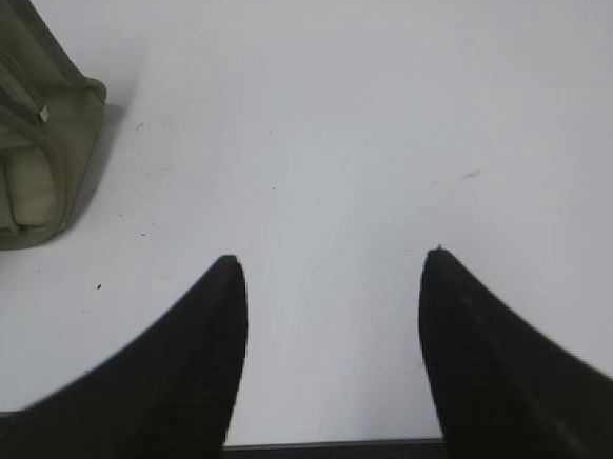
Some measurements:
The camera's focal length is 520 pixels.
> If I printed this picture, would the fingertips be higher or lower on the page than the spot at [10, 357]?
higher
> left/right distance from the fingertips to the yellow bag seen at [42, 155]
left: 21.2 cm
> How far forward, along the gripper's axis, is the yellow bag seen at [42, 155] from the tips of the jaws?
approx. 26.9 cm
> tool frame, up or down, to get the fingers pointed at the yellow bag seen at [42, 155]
down
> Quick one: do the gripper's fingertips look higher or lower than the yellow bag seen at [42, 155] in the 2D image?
lower
